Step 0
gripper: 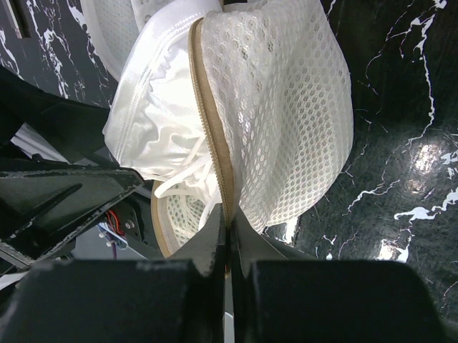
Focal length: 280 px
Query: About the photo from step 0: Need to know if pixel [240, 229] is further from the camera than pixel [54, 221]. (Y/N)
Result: N.
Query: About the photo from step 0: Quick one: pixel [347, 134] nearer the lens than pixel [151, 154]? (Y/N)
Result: Y.
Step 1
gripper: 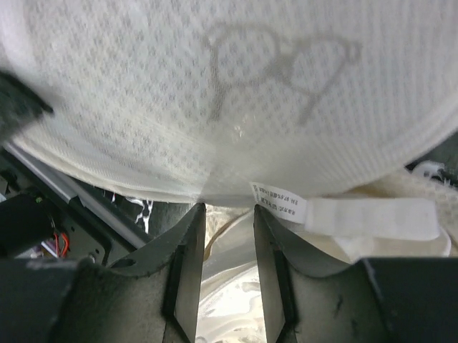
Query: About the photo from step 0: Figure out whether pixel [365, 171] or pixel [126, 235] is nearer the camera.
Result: pixel [365, 171]
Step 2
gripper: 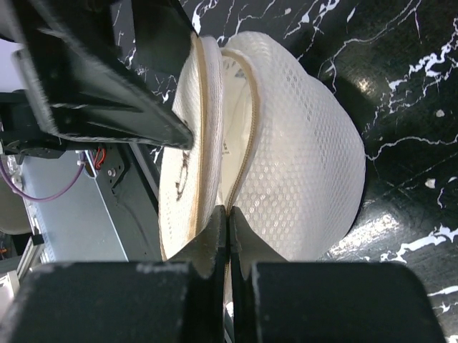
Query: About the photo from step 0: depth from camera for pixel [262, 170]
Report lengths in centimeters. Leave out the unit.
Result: 13.4
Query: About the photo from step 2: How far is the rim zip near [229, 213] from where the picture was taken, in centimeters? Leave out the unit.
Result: 13.0
